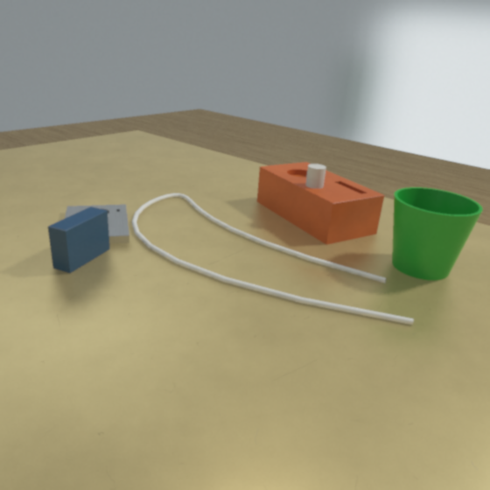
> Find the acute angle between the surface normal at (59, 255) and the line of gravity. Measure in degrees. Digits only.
90
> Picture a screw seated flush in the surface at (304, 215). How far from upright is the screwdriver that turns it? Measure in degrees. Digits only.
90
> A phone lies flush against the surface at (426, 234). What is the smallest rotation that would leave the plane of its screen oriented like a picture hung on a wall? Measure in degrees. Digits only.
10
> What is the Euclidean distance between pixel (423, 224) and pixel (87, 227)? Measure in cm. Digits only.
32.3
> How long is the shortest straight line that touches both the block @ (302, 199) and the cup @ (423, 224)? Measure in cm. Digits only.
4.7
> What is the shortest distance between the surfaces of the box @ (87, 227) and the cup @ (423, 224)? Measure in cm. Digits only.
29.3
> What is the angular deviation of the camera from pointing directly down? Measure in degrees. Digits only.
65
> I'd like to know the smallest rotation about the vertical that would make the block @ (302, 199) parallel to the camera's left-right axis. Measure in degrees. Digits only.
60
